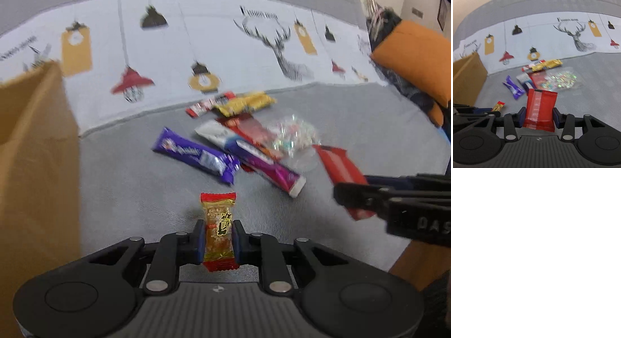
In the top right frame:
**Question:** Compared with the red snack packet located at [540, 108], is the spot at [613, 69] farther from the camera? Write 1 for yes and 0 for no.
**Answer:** 1

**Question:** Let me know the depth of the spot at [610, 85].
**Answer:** 23.2cm

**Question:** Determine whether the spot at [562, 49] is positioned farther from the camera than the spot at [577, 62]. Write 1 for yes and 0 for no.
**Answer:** 1

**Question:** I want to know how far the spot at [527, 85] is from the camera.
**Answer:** 29.1cm

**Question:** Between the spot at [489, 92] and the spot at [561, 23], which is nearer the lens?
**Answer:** the spot at [489, 92]

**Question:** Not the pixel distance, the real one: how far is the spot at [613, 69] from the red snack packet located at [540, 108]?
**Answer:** 33.4cm

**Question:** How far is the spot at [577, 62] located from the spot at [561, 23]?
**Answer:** 25.5cm

